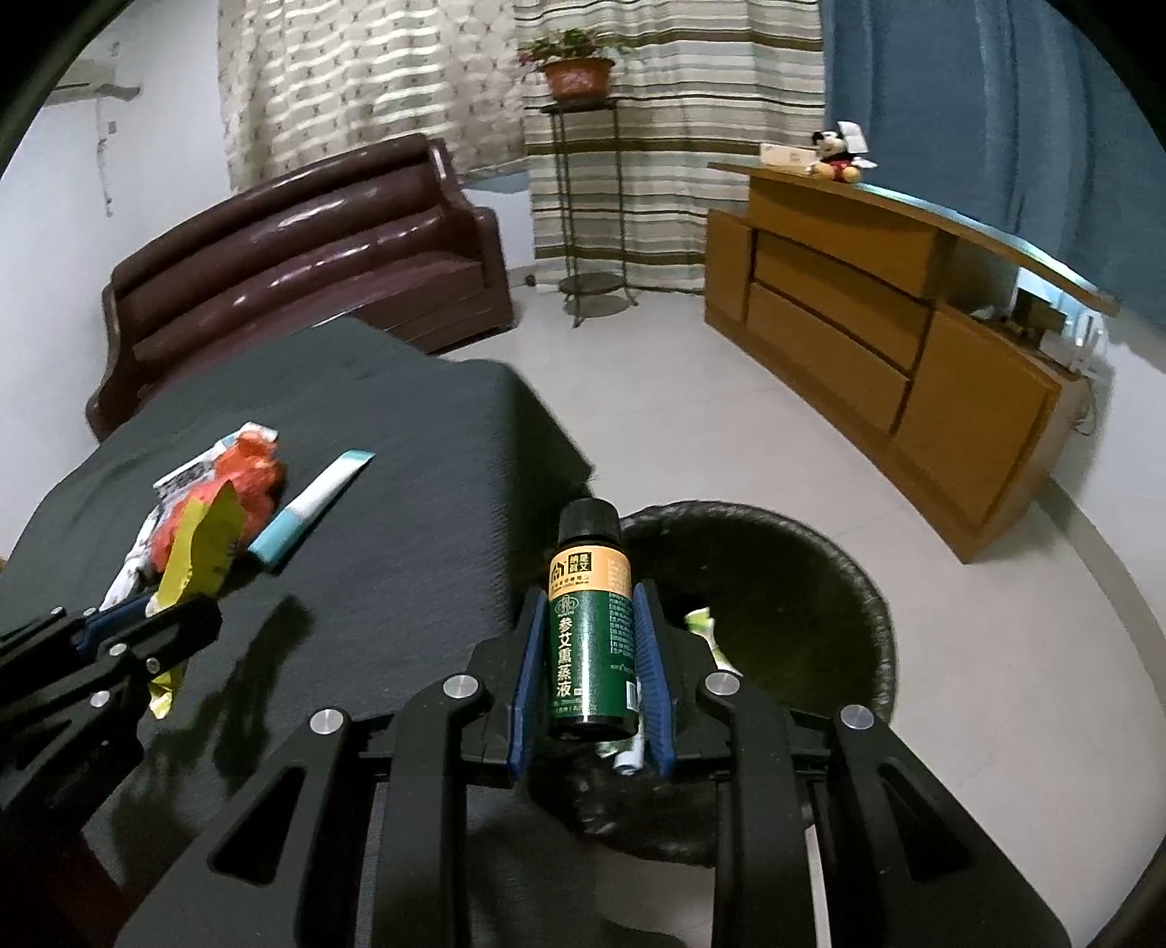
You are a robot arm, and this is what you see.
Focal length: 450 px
Which side edge of the image, right or left, would the black trash bin near [838, 583] reach if pushed sideways along the longest route out?
left
If the two vertical halves of the frame changed places, would the part of the black trash bin near [838, 583] be found to the left of the centre line?
yes
